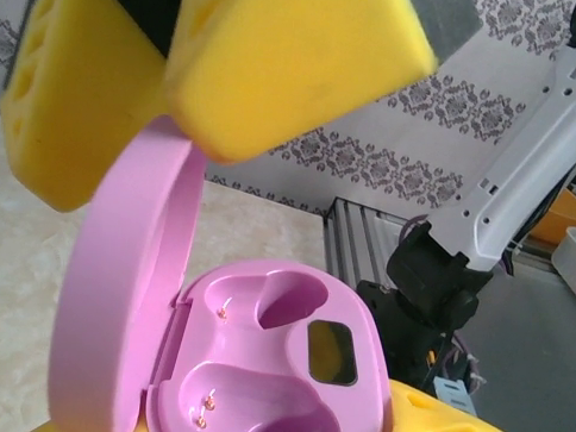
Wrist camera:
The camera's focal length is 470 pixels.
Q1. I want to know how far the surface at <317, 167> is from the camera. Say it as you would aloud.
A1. Thirty inches

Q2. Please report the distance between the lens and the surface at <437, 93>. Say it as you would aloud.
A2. Twenty-eight inches

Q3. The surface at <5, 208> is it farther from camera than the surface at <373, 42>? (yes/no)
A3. Yes

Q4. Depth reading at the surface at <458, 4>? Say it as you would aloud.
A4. Three inches

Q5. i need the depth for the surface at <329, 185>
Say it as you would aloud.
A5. Thirty-one inches

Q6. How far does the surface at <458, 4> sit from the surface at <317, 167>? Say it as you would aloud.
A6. Twenty-seven inches

